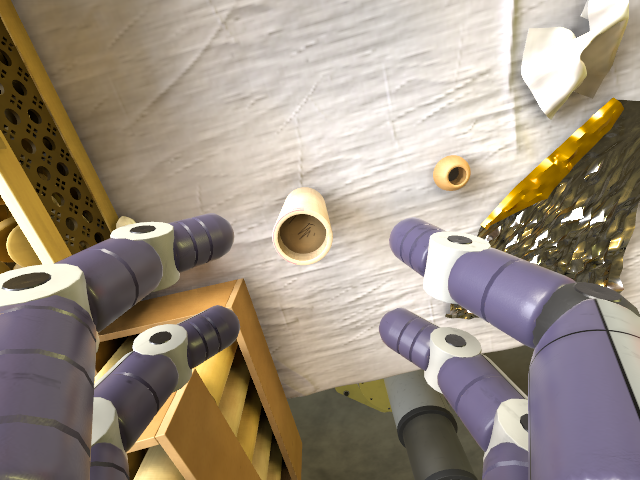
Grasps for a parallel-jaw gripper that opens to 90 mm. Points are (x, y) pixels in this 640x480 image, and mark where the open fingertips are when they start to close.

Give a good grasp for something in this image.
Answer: [[434, 197], [462, 145]]

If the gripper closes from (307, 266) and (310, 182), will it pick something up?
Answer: Yes

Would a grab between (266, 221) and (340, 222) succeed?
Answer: Yes

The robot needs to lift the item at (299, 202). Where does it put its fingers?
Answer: [[264, 222], [342, 229]]

